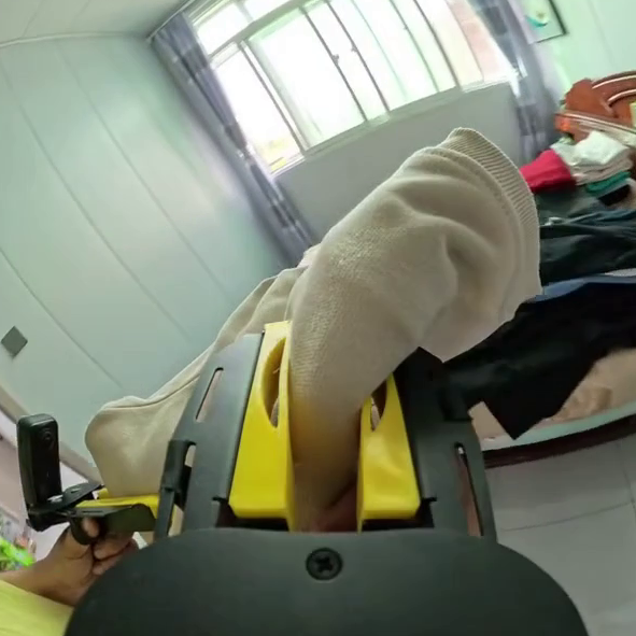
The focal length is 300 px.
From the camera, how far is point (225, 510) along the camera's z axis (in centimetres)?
5.8

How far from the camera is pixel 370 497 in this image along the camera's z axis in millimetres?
59

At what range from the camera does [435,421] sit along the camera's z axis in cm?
7.5

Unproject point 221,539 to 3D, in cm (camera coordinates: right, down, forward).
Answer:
(-1.9, 4.2, 4.6)

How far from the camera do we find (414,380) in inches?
3.45

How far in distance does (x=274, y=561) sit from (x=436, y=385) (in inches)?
2.60

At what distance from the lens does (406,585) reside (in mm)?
37

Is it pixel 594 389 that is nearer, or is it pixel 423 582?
pixel 423 582

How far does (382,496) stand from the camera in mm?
60

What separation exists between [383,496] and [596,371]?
41.5cm

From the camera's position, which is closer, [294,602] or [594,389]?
[294,602]

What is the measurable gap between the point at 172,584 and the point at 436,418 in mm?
74

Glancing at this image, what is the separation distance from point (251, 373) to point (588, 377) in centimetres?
42.5

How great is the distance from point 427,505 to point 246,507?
42mm

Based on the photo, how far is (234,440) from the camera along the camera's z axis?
7.2 centimetres

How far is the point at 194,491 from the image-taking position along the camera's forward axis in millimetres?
60

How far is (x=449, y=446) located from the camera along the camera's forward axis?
0.224 ft

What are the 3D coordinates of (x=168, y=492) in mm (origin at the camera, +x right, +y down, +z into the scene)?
(-37, 42, 61)

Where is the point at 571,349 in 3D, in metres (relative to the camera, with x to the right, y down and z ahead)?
(0.319, 0.034, 0.292)
